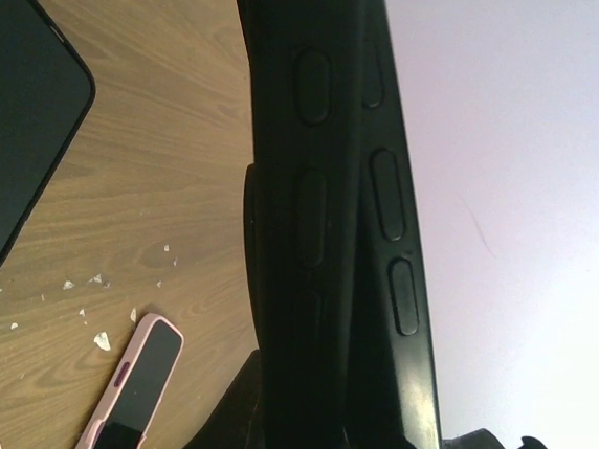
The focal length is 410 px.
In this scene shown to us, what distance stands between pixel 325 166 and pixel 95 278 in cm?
27.3

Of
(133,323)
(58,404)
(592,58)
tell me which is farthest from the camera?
(592,58)

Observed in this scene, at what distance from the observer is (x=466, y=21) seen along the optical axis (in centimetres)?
64.7

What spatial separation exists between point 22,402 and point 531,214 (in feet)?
2.21

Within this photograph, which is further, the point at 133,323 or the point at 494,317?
the point at 494,317

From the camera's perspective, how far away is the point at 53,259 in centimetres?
24.0

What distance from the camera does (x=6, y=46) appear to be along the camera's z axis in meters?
0.18

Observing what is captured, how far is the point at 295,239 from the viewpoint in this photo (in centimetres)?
5.0

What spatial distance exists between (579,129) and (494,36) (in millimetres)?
191

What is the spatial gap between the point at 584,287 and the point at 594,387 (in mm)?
159

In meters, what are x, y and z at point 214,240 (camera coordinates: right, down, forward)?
(-0.091, 0.017, 0.439)

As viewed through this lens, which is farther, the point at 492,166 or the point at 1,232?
the point at 492,166

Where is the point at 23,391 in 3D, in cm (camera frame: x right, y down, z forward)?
(-16.2, 9.9, 23.7)

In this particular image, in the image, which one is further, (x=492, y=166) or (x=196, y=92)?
(x=492, y=166)

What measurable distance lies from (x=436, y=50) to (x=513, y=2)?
0.13 m

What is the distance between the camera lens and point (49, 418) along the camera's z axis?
25.9cm

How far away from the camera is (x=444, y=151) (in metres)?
0.67

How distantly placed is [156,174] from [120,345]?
138mm

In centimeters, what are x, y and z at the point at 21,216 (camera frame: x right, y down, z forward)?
(-13.9, -0.4, 20.2)

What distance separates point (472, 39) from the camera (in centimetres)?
64.6

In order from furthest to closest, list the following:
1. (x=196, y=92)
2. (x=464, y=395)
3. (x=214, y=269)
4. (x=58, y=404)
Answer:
(x=464, y=395)
(x=214, y=269)
(x=196, y=92)
(x=58, y=404)

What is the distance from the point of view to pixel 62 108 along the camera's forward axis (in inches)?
8.44

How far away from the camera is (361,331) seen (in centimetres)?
6.0
